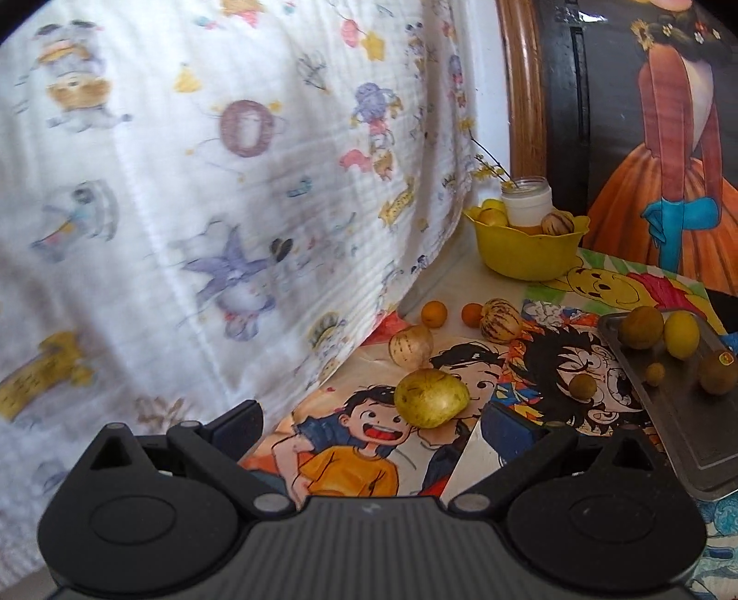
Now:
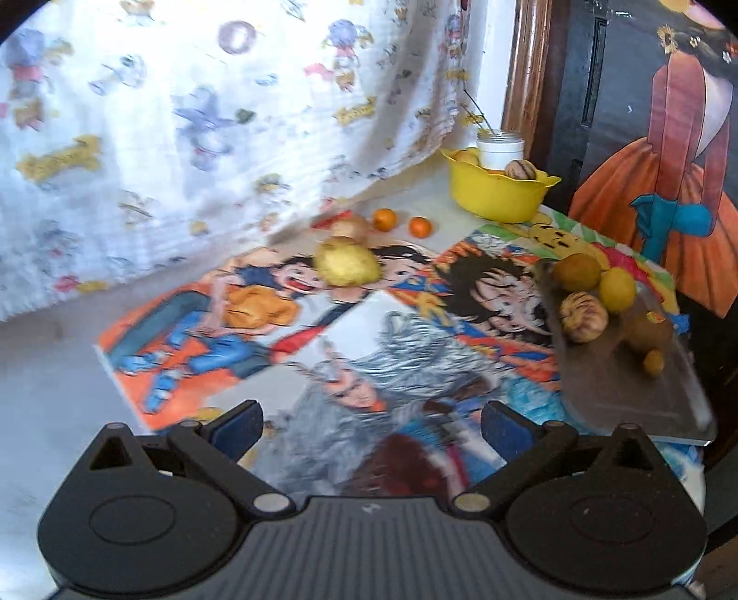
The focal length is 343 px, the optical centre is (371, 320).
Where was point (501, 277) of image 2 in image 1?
[575, 356]
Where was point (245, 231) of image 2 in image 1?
[305, 391]
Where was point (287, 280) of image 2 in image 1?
[365, 430]
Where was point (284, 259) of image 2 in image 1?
[347, 399]
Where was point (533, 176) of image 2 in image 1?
[572, 227]
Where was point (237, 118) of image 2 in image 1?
[272, 255]
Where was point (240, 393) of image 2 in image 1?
out of view
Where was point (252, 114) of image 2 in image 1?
[290, 243]
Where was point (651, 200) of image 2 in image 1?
[660, 206]
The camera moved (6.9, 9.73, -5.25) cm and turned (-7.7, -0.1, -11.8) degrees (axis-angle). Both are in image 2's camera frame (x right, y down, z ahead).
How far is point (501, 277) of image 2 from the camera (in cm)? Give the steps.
Same point in image 1: (575, 356)
Lens distortion: too large to triangulate
Estimated depth ≈ 41.1 cm
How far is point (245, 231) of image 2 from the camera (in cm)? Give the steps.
Same point in image 1: (305, 391)
Lens distortion: too large to triangulate
Estimated depth ≈ 31.7 cm
